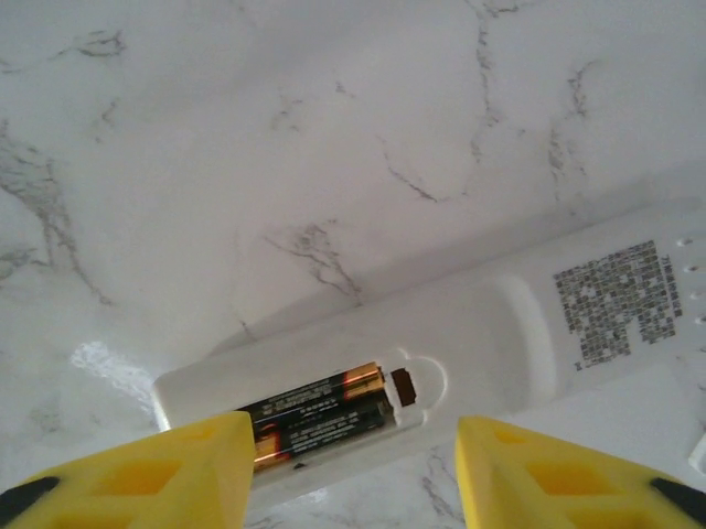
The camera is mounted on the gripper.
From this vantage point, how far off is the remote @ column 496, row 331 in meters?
0.129 metres
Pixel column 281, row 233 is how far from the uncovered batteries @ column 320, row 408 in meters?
0.056 metres
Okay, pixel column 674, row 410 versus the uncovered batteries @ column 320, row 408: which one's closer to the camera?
the uncovered batteries @ column 320, row 408
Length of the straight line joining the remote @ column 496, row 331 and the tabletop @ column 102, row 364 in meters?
0.125 metres
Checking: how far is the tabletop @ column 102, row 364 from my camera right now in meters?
0.139 metres
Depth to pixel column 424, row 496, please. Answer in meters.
0.154 metres
